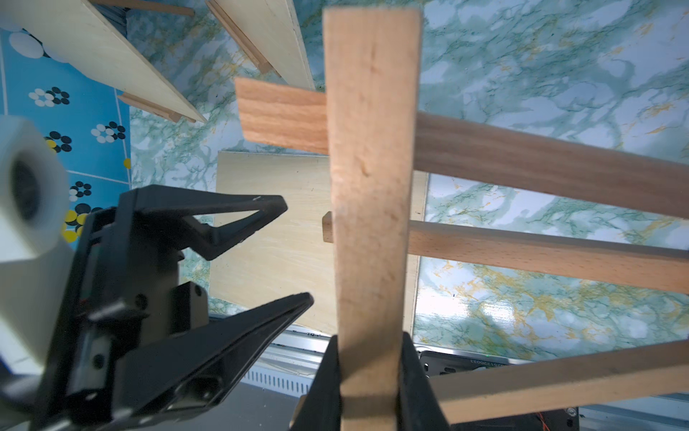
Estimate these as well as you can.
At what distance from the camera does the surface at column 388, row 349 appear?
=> 78 millimetres
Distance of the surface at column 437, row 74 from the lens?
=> 370 millimetres
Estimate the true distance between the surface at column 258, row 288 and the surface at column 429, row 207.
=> 352 millimetres
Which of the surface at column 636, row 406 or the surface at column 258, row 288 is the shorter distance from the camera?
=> the surface at column 636, row 406
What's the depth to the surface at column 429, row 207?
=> 373 millimetres
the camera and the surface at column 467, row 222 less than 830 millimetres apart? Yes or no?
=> yes
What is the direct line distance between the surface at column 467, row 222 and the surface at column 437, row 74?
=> 215 millimetres
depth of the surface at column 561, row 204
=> 319 millimetres
